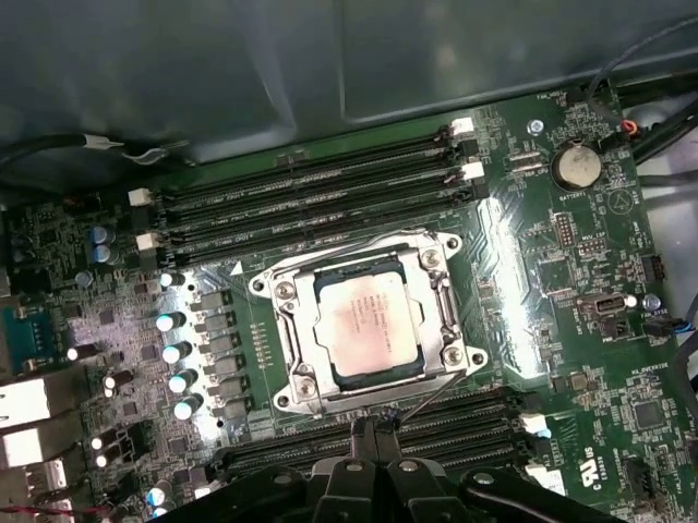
Prompt: In the actual world, the spot at pixel (561, 461) is how far from the spot at pixel (207, 50) (centimetres)?
Response: 22.8 cm.

Prompt: Depth estimate for the spot at pixel (432, 429), please. Measure in centimetres.
Response: 20.3 cm.

Prompt: Straight-line distance, the spot at pixel (208, 95) to the spot at pixel (381, 462) (centimetres)?
Response: 13.4 cm.

Prompt: Determine whether the spot at pixel (208, 95) is positioned farther from the camera than the spot at pixel (584, 87). Return a boolean.
Response: False

Prompt: what depth is the spot at pixel (561, 461) at
Measure in centimetres.
Response: 20.6 cm.

Prompt: Estimate the camera's range to the spot at pixel (207, 50). Measure in centimetres.
Response: 12.5 cm.

Prompt: Out of the spot at pixel (340, 381) and the spot at pixel (381, 462), which is closer in?
Response: The spot at pixel (381, 462).

Prompt: I'd like to know the distance between the spot at pixel (432, 429) and the spot at pixel (584, 87). Measure in centimetres.
Response: 18.0 cm.

